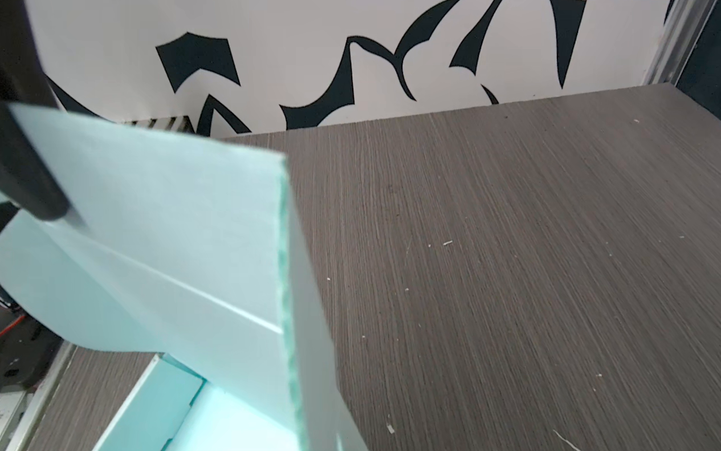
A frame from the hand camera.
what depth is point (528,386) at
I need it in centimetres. 26.1 cm.
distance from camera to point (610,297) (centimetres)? 30.7 cm.
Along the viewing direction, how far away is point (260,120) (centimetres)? 62.4 cm.
